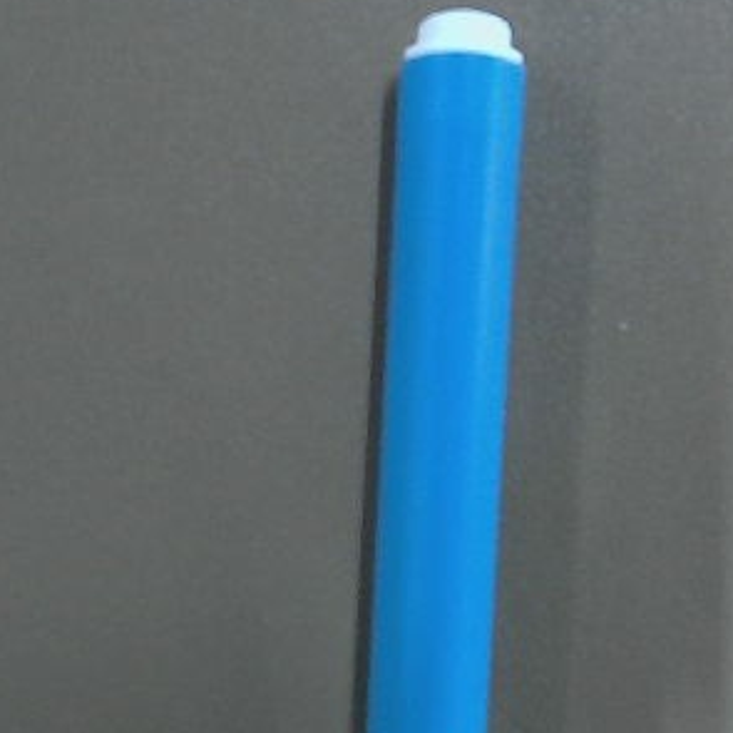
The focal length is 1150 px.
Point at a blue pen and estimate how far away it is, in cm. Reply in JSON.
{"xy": [458, 122], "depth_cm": 14.2}
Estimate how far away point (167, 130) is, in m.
0.153
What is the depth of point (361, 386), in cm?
15.5
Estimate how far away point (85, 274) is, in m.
0.153
